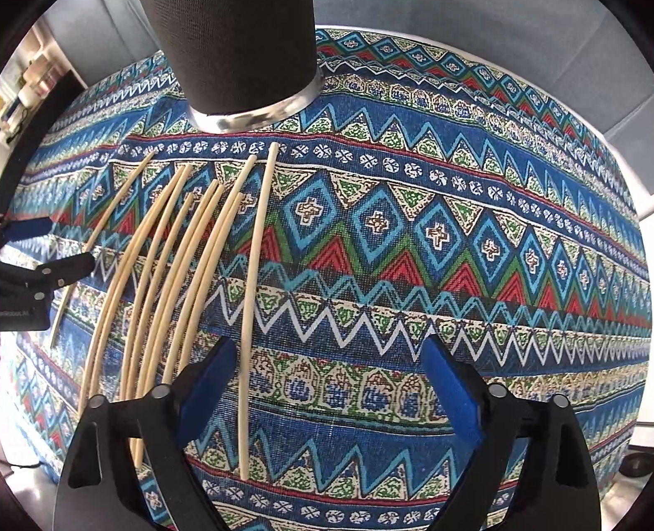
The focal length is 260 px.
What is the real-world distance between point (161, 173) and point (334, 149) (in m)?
0.124

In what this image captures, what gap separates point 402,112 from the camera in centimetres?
16.0

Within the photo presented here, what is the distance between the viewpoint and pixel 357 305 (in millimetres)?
124

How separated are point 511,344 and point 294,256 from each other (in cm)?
13.5

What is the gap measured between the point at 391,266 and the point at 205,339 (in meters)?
0.105

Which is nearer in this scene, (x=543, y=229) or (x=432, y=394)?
(x=432, y=394)

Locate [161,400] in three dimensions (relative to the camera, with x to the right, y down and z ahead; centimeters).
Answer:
(-5.4, 4.4, 6.1)

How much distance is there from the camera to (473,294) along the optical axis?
4.91 inches

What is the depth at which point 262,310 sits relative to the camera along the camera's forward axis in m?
0.123

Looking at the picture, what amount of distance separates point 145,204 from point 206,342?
0.108 meters

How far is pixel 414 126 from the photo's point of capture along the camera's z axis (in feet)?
0.511

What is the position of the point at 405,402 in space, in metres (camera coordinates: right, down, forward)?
(0.039, 0.068, 0.110)

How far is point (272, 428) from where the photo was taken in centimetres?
10.7

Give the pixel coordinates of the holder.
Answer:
(236,48)

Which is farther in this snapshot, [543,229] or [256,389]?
[543,229]

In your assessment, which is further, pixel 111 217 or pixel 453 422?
pixel 111 217

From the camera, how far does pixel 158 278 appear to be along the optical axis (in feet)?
0.411

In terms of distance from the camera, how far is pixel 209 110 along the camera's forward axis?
145 millimetres
